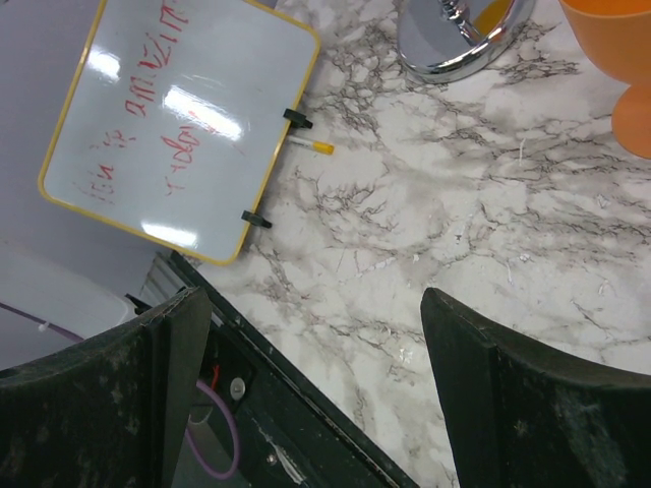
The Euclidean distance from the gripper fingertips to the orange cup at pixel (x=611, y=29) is one hundred seventy-nine millimetres.
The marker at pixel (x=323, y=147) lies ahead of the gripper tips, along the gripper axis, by three hundred forty-eight millimetres.
